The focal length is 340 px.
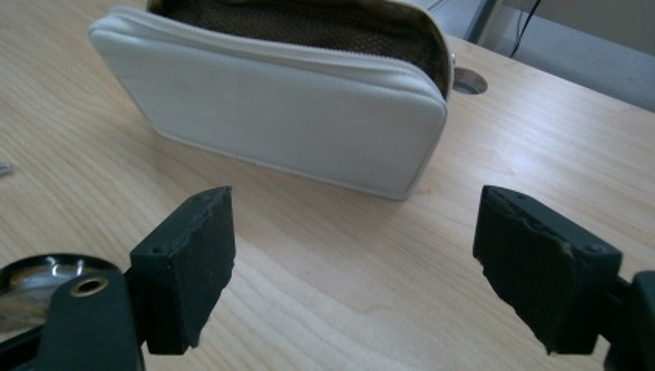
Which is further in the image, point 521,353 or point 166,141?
point 166,141

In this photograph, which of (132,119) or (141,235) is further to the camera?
(132,119)

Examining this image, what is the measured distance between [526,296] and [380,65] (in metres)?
0.116

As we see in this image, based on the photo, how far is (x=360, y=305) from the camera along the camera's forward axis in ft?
0.632

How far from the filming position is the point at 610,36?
43.07 inches

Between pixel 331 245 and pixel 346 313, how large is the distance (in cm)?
4.4

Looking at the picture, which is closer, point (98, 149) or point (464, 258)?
point (464, 258)

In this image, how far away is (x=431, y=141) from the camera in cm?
18.4

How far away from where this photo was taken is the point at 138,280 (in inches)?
2.56

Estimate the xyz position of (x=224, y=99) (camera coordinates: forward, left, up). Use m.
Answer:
(0.201, 0.061, 0.051)

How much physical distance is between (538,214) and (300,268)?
150 mm

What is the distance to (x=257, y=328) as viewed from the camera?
18.0cm

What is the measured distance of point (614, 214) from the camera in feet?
0.825

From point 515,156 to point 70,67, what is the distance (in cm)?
40.7

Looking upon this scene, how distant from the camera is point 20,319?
6.12 inches

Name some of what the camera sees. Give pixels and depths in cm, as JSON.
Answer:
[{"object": "pouch", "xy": [271, 99], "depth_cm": 18.9}]

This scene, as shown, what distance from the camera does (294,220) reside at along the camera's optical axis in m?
0.225

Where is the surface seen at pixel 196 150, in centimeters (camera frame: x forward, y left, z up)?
(25.7, 9.9, 2.6)
